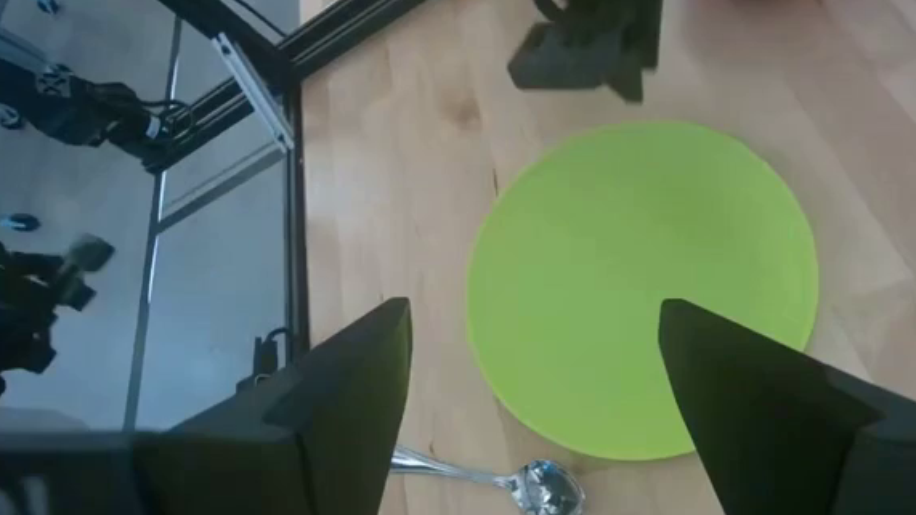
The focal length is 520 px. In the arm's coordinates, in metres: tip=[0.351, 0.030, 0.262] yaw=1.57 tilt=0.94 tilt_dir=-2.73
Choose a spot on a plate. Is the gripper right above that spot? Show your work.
Plate: at (645, 284)
Where the gripper would land: (719, 452)
Offset right in the picture ≈ -0.027 m
Offset up in the picture ≈ 0.115 m
Picture right, in the arm's axes = (cos(yaw), sin(yaw)) = (cos(1.57), sin(1.57)) = (0.001, 1.000)
Picture up, in the arm's axes = (-sin(yaw), cos(yaw)) = (-1.000, 0.001)
Move = offset right × picture right + offset up × picture up = -0.027 × (0.001, 1.000) + 0.115 × (-1.000, 0.001) = (-0.115, -0.027) m
Goal = tip + move = (0.351, 0.030) + (-0.115, -0.027) = (0.236, 0.003) m
Distance to move = √((-0.115)² + (-0.027)²) = 0.118 m
Lined up (within 0.02 m)? 0.118 ≥ 0.02, so no
